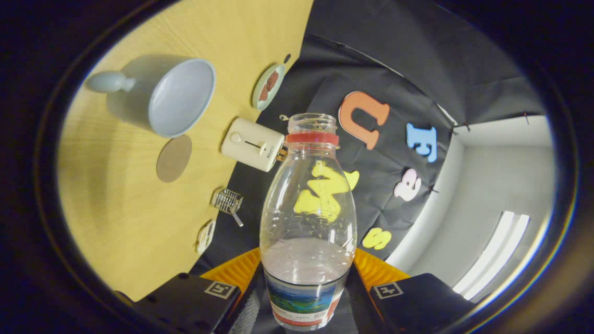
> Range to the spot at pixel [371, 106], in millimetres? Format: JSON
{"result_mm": 843}
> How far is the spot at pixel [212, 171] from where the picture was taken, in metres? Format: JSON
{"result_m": 0.512}
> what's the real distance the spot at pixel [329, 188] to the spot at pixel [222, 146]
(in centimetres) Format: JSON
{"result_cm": 46.1}
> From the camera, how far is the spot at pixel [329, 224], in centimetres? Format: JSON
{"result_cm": 8.4}
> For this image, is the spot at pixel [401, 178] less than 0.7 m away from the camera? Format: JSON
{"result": false}
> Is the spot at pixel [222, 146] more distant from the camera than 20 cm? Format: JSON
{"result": true}
